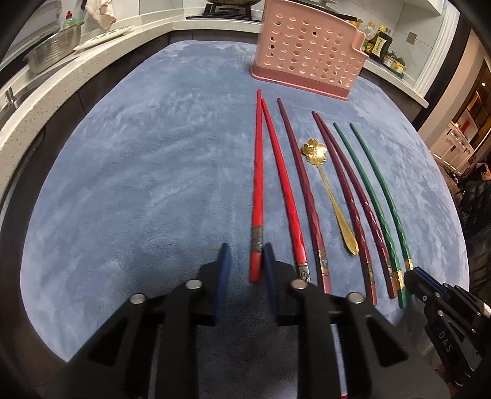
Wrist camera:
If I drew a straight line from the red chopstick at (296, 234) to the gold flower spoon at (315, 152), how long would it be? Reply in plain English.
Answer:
Estimated: 87mm.
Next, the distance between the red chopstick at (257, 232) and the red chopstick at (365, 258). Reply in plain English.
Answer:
Roughly 96mm.
